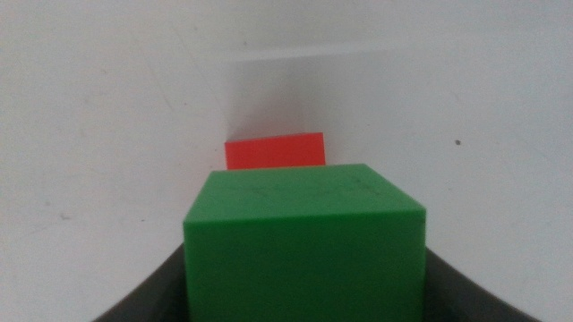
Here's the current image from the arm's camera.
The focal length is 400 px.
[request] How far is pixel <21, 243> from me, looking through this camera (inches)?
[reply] about 9.3 in
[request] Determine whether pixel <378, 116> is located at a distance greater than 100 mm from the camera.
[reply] yes
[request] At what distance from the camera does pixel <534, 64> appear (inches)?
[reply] about 10.7 in
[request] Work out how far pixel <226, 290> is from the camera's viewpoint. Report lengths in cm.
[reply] about 9.4 cm
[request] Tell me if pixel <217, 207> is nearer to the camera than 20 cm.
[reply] yes
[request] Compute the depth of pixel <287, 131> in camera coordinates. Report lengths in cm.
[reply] about 25.5 cm
